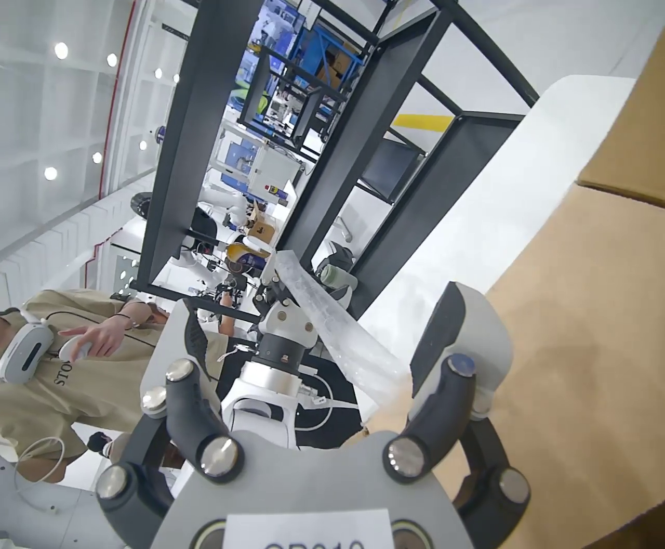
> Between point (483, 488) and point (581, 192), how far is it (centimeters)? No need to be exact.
16 cm
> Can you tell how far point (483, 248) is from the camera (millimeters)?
353 mm
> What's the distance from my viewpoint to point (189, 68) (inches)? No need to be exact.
15 in
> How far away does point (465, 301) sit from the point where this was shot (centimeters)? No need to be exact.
9 cm
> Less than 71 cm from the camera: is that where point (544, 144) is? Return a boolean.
True
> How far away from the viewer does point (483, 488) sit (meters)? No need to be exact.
0.07 m
